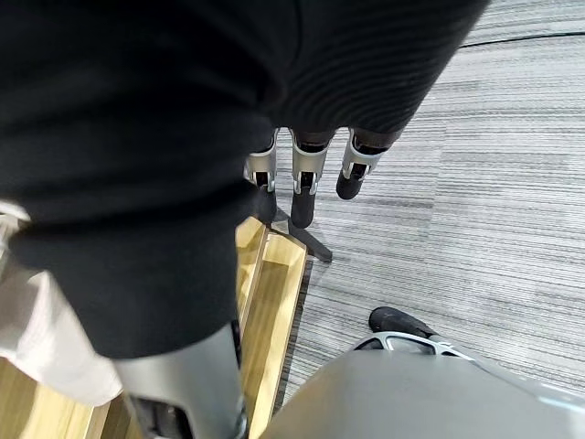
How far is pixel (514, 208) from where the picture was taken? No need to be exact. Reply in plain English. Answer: From the look of it, pixel (514, 208) is 0.47 meters from the camera.
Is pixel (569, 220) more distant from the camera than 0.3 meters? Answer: yes
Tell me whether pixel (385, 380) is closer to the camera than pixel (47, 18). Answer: no
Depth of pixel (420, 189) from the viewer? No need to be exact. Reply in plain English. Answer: Pixel (420, 189) is at a depth of 0.52 meters.
